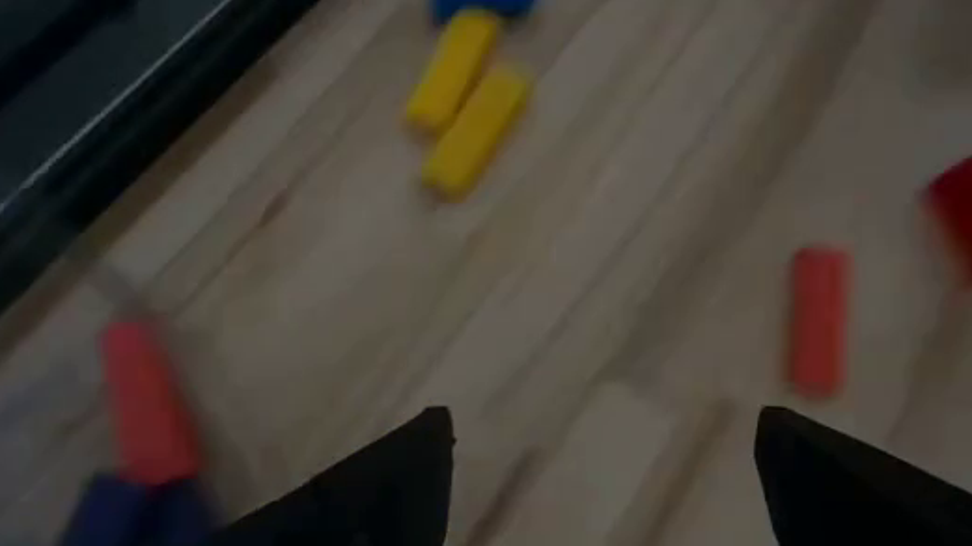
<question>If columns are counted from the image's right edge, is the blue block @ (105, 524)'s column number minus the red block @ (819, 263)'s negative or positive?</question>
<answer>positive</answer>
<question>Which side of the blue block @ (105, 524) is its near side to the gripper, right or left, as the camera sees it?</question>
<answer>right</answer>
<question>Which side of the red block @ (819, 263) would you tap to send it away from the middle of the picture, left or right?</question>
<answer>left</answer>
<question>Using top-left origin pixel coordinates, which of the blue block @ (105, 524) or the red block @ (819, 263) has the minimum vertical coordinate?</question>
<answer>the red block</answer>
